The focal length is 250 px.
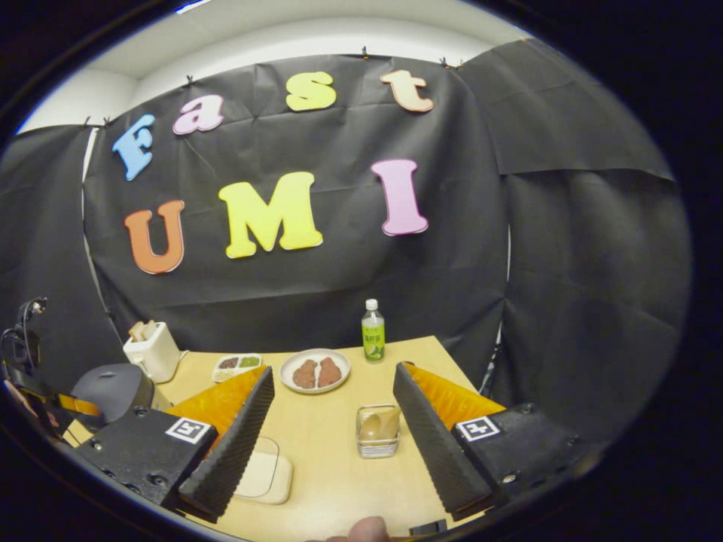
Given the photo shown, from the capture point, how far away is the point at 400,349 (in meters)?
0.741

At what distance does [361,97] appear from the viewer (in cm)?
78.1

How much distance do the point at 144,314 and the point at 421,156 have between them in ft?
4.602

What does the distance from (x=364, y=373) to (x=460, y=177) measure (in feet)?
2.885

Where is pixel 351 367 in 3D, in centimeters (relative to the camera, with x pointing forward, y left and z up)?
(66.4, 2.2, -32.2)

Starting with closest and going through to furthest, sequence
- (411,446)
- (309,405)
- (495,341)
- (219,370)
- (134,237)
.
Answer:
(411,446)
(309,405)
(219,370)
(134,237)
(495,341)

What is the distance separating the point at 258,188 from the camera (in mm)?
802

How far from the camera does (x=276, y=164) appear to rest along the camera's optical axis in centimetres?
79.8

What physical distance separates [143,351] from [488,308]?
1309 millimetres

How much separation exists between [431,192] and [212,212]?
0.832 metres

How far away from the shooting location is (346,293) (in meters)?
0.881

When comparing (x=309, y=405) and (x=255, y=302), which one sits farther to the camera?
(x=255, y=302)

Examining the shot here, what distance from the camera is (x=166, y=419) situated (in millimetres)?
52

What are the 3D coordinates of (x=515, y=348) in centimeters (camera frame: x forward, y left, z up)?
(86.0, -69.4, -37.4)

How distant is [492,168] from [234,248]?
1.122 meters

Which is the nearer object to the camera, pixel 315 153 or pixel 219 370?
pixel 219 370

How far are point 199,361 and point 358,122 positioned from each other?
120.5 centimetres

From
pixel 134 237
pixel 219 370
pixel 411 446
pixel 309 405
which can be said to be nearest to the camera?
pixel 411 446

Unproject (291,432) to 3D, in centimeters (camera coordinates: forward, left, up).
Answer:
(41.0, 14.0, -40.9)

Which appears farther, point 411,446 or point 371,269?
point 371,269

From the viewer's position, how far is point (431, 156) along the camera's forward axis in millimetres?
832

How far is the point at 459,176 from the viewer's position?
0.858 meters

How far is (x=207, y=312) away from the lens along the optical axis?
807mm
